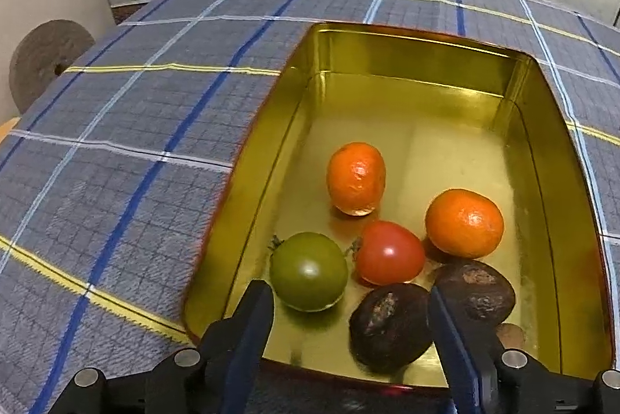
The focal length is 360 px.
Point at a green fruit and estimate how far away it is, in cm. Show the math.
Position in the image: (306, 264)
Edge pixels: (269, 271), (348, 271)
Apparent span = 348 - 269 = 79 px
Physical span ≈ 3.5 cm
Depth = focal length × physical span / apparent span = 360 × 3.5 / 79 = 15.9 cm
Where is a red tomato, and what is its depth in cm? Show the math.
Position in the image: (390, 254)
Edge pixels: (359, 247), (423, 264)
Apparent span = √((423 - 359)² + (264 - 247)²) = 66 px
Physical span ≈ 3.2 cm
Depth = focal length × physical span / apparent span = 360 × 3.2 / 66 = 17.5 cm
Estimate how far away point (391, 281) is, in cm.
16.1
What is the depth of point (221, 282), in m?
0.15
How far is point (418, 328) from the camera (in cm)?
13.8
